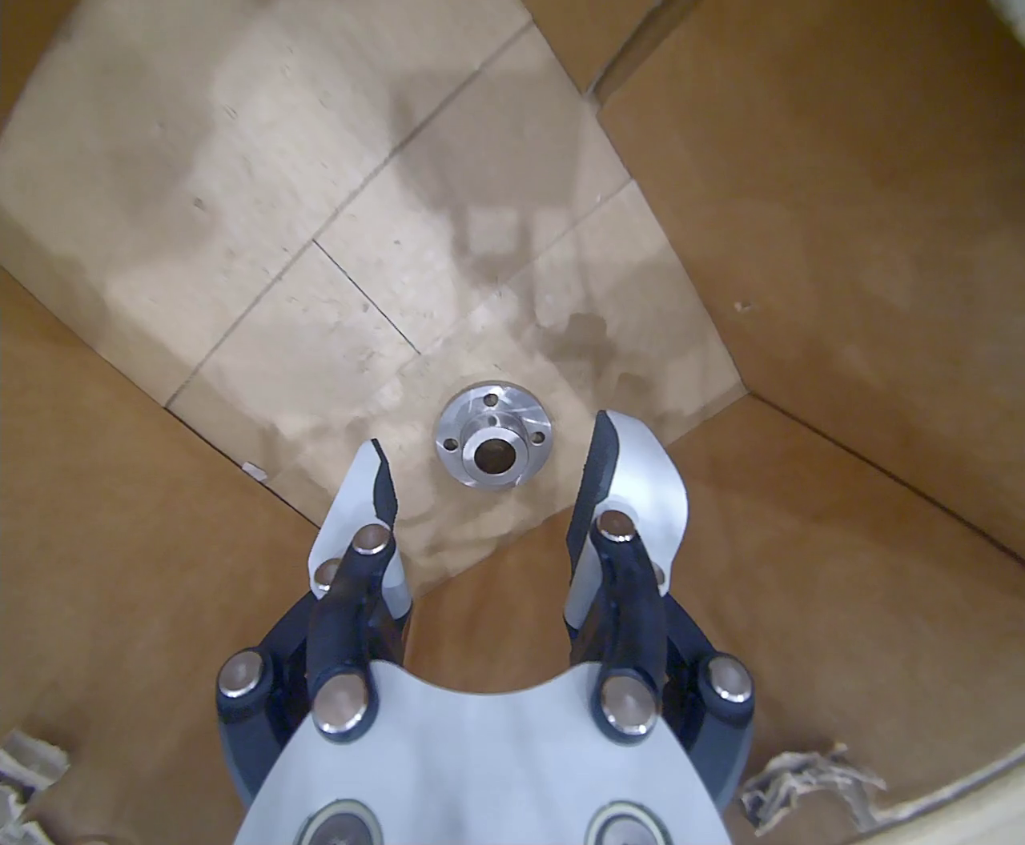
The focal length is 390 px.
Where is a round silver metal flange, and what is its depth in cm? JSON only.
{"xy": [489, 447], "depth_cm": 19.3}
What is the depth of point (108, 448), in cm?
15.6
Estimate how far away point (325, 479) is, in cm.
20.6
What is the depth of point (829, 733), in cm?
9.0
